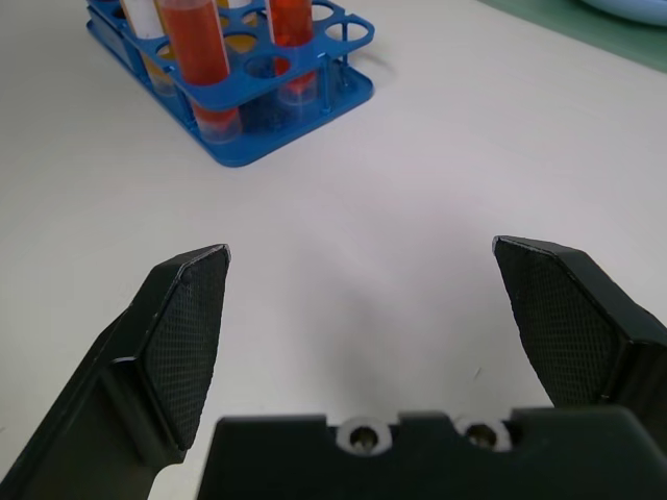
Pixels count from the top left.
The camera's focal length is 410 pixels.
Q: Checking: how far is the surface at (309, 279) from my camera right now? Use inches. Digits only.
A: 7.8
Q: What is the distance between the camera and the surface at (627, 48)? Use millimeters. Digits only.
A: 324
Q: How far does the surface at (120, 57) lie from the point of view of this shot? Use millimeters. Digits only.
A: 324
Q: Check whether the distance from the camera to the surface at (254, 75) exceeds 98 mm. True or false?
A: true
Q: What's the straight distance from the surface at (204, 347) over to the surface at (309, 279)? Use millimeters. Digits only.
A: 115
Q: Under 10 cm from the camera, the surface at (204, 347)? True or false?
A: true
